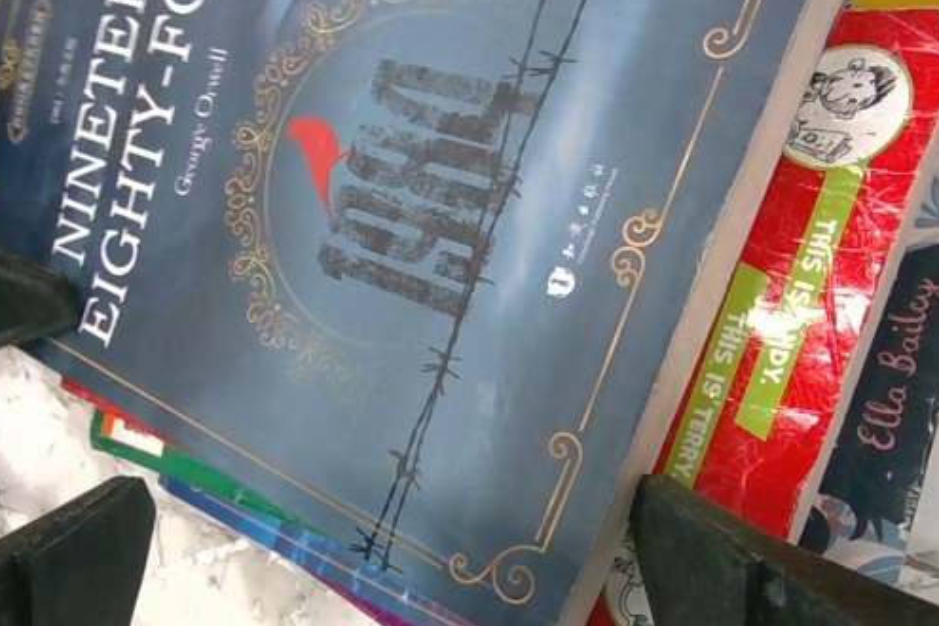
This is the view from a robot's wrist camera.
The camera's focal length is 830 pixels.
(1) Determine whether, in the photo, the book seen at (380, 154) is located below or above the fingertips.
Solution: above
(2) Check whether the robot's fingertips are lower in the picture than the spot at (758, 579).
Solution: no
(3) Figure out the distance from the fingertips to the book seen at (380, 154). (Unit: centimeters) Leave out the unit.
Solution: 6.7
